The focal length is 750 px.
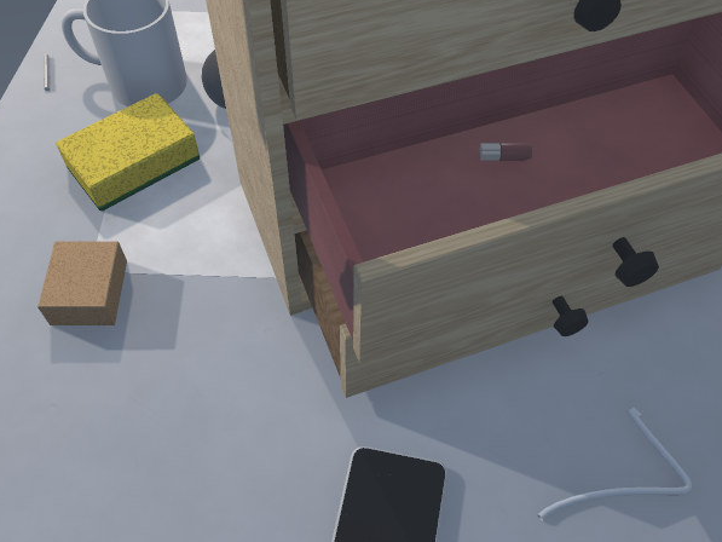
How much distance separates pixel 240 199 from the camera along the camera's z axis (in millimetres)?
740

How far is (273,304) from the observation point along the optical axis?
0.68m

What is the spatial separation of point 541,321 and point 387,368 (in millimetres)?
140

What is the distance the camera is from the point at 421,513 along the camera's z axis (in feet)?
1.86

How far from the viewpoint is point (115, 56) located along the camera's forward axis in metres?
0.75

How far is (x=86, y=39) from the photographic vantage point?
2.837ft

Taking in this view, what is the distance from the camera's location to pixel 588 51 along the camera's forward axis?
0.59 m

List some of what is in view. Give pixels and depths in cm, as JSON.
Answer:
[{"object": "mug", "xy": [132, 52], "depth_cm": 74.2}, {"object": "sponge", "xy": [128, 151], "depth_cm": 72.3}, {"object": "box", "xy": [84, 283], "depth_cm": 64.6}]

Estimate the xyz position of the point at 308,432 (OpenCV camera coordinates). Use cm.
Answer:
(-4.2, 13.1, 61.0)

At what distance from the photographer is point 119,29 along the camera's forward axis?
0.80 meters

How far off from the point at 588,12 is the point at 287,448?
38.6cm

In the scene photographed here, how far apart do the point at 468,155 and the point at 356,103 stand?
0.527ft

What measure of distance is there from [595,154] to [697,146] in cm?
8.5

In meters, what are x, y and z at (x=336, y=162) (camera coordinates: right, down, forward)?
(-0.019, -0.084, 0.590)

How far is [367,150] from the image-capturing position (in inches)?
23.27
